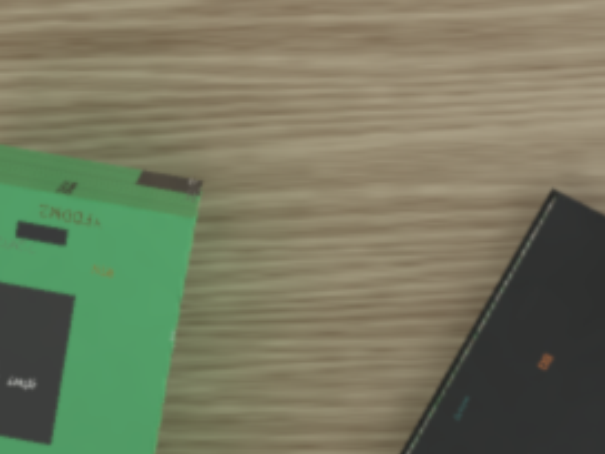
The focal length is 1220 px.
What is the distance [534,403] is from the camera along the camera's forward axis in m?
0.46

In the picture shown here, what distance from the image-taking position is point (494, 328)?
0.46 metres

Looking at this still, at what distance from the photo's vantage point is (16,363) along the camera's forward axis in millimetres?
392

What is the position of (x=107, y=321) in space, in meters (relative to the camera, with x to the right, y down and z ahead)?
(-0.062, 0.030, 0.390)

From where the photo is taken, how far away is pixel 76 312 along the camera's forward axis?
1.275 ft

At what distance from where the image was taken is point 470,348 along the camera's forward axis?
45.7cm

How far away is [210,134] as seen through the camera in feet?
1.47

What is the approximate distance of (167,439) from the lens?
47.2cm

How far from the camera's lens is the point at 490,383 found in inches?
18.11

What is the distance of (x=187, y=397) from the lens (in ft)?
1.54
